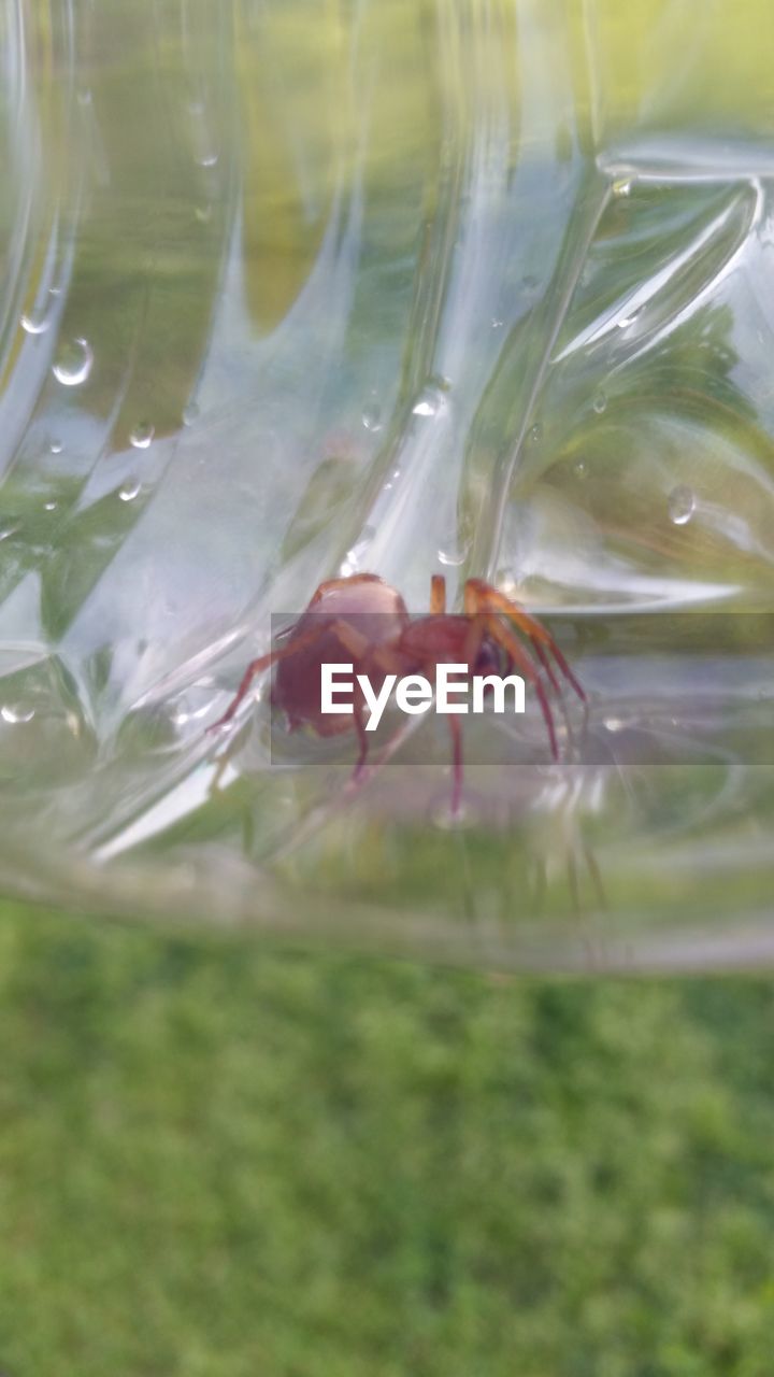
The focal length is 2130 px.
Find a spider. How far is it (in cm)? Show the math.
Pixel: (404, 652)
Edges: (249, 663), (555, 643)
Apparent size = sqrt((555 - 249)^2 + (663 - 643)^2) = 307 px
Real size: about 2.0 cm
Distance = focal length * real size / apparent size = 2130 * 2.0 / 307 = 13.9 cm
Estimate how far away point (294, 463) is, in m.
0.157
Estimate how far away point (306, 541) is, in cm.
15.4
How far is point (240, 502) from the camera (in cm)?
15.5
